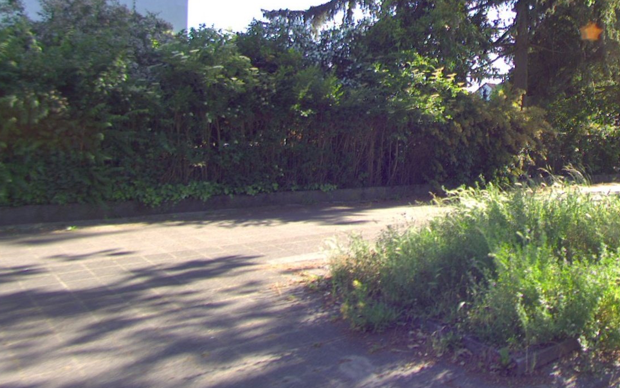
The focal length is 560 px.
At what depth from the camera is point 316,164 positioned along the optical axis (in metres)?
10.8

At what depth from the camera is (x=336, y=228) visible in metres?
7.99

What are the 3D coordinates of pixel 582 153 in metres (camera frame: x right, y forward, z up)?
(8.23, 16.14, 1.16)

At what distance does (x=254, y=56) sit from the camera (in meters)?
10.5

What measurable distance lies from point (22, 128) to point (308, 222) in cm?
410

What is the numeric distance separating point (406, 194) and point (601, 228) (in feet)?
22.7

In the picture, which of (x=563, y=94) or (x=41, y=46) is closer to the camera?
(x=41, y=46)

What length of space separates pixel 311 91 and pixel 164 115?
9.15ft

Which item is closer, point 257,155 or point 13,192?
point 13,192

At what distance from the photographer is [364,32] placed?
11979 mm

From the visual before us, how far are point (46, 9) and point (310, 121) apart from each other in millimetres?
4724

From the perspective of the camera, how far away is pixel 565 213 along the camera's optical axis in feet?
17.6

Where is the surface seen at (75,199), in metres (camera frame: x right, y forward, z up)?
(-3.30, 8.32, -0.05)

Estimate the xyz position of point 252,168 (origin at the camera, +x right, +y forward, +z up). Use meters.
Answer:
(-0.99, 10.03, 0.45)

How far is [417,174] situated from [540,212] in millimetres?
7012

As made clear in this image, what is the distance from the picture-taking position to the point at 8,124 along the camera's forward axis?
743 cm

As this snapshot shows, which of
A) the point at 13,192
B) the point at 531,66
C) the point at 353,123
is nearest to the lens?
the point at 13,192

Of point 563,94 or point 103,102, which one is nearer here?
point 103,102

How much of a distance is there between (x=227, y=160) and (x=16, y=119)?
10.7 ft

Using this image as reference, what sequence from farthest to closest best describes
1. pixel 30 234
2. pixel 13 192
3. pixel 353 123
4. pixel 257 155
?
pixel 353 123
pixel 257 155
pixel 13 192
pixel 30 234

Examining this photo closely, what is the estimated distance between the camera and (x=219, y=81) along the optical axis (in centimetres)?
923

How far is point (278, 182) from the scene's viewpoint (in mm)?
10421

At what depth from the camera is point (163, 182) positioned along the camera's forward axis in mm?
9217
